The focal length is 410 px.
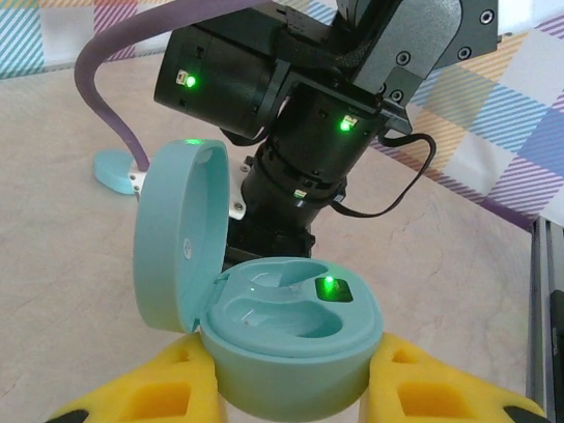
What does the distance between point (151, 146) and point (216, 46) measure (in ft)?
1.102

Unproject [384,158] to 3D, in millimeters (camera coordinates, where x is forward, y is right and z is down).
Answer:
(682, 173, -90)

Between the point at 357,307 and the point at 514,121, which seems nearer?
the point at 357,307

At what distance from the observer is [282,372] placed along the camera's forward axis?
7.1cm

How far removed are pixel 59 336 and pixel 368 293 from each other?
10.85 inches

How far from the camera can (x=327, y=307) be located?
3.49 inches

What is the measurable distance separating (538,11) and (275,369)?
0.207 metres

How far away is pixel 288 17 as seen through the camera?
8.38 inches

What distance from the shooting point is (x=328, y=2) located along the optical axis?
28.16 inches

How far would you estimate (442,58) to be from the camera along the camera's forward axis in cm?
19.6

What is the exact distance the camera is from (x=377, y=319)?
3.35 inches

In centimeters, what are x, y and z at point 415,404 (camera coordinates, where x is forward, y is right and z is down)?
(6.9, 2.3, 3.3)

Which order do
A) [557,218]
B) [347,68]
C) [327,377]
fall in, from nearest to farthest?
[327,377]
[347,68]
[557,218]

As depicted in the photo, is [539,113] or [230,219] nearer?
[230,219]

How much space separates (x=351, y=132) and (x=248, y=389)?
174 mm

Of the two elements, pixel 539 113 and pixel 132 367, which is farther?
pixel 539 113

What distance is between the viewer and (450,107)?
687 mm

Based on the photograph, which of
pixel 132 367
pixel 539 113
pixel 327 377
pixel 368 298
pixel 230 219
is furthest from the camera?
pixel 539 113

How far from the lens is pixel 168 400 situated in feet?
0.228

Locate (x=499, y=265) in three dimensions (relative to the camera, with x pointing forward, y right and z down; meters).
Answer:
(0.531, 0.288, 0.072)

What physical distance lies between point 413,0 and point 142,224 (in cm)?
15.6

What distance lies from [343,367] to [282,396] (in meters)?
0.012

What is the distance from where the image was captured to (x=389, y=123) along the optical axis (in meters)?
0.231
